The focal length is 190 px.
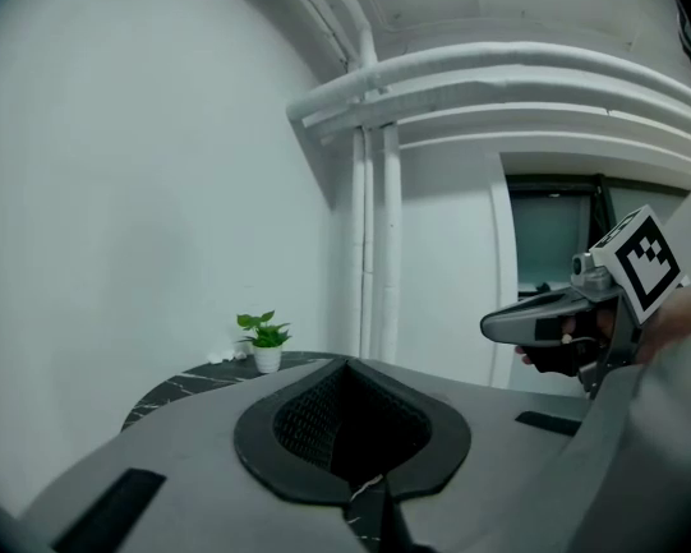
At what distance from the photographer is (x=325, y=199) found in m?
1.243

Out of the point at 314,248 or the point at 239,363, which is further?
the point at 314,248

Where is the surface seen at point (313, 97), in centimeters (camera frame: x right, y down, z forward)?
(-16.3, -94.3, 77.6)

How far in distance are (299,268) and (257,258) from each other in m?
0.287

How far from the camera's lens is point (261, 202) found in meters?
0.793

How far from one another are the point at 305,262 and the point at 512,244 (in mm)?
1129

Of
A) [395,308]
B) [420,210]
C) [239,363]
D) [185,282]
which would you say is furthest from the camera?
[420,210]

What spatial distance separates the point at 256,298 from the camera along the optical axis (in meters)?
0.798

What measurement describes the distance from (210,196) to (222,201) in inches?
2.16

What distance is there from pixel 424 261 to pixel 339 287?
0.553 meters

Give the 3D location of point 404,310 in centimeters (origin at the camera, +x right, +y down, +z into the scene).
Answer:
(33.4, 19.8, 106.9)

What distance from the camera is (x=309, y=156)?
1070mm

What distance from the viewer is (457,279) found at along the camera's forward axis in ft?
3.113

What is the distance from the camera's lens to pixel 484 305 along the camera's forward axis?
88.3 centimetres

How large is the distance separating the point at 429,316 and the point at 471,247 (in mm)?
436

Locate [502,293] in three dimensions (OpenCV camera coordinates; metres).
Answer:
(0.800, 0.093, 0.833)

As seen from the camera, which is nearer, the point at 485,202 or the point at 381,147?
the point at 485,202

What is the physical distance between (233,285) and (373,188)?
2.852 feet

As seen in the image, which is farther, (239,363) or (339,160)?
(339,160)

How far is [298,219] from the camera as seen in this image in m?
1.017

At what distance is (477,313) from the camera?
900 mm

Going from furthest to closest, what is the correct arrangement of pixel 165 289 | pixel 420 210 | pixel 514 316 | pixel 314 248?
1. pixel 314 248
2. pixel 420 210
3. pixel 165 289
4. pixel 514 316

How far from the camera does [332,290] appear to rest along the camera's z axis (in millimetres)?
1270
